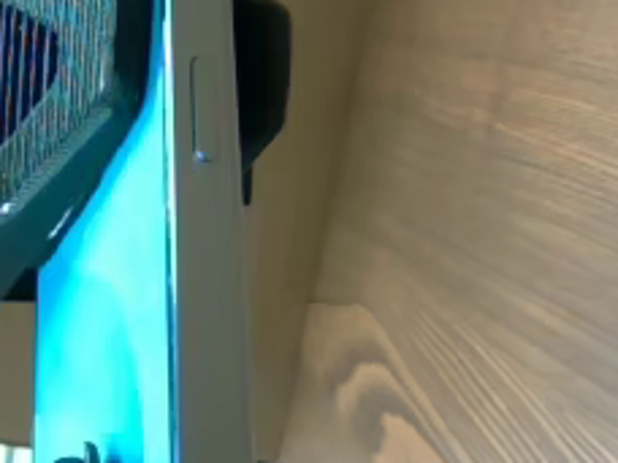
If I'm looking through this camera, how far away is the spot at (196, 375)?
Approx. 8.1 cm
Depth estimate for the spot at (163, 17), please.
Approx. 9.3 cm
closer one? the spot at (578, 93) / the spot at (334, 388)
The spot at (578, 93)
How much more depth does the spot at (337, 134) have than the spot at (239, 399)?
Approx. 74.6 cm
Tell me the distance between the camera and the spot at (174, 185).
Approx. 8.6 cm
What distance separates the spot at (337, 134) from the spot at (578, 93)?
Approx. 34.9 cm
